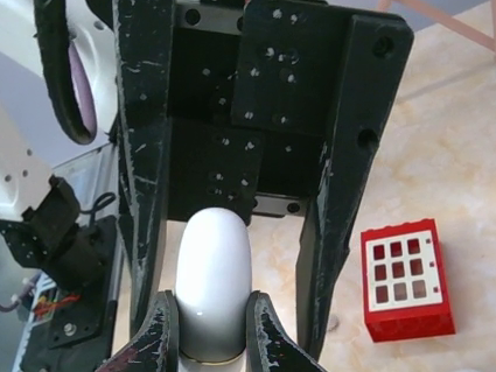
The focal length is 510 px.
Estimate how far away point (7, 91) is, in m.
0.77
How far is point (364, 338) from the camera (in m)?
0.42
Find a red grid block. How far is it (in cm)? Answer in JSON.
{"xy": [406, 299], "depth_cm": 39.0}
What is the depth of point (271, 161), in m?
0.22
